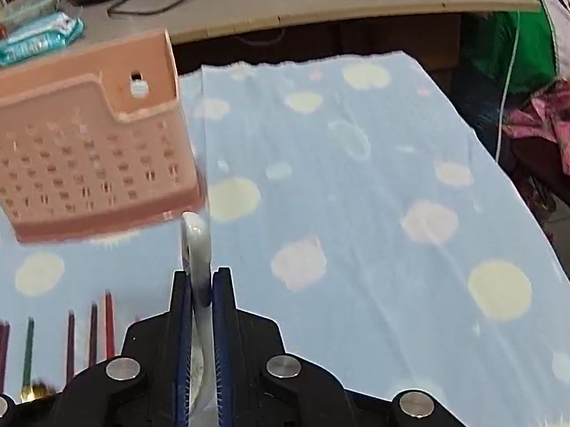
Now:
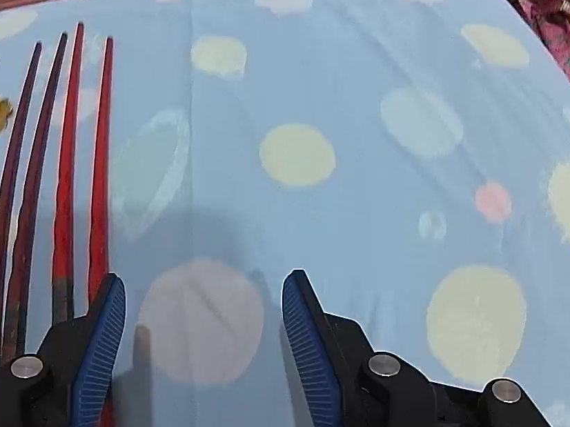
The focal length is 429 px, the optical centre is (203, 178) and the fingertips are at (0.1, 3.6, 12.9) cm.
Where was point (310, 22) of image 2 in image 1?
[325, 290]
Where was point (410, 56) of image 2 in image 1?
[416, 340]
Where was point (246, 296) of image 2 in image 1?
out of view
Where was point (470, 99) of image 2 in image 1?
[464, 381]
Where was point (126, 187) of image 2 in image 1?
out of view
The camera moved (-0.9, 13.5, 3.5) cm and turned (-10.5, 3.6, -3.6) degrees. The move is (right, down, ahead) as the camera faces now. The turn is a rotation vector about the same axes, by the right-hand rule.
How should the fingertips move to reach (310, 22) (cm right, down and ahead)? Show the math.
Match in image 1: (325, 290)
Lens distortion: too large to triangulate
Estimated depth ≈ 26.0 cm
Right of the camera ≈ 7.0 cm
Down from the camera ≈ -10.2 cm
From the fingertips = (right, down, depth) - fingertips = (7.0, -10.2, 26.0) - (0.1, 3.6, 12.9) = (6.9, -13.8, 13.1) cm
Would closing now pinch that exact spot? no
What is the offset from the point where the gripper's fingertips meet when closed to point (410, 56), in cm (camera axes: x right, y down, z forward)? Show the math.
Match in image 1: (416, 340)
Lens distortion: too large to triangulate
Estimated depth ≈ 22.8 cm
Right of the camera ≈ 12.4 cm
Down from the camera ≈ -7.3 cm
From the fingertips = (right, down, depth) - fingertips = (12.4, -7.3, 22.8) - (0.1, 3.6, 12.9) = (12.3, -10.9, 9.9) cm
Would closing now pinch that exact spot? no
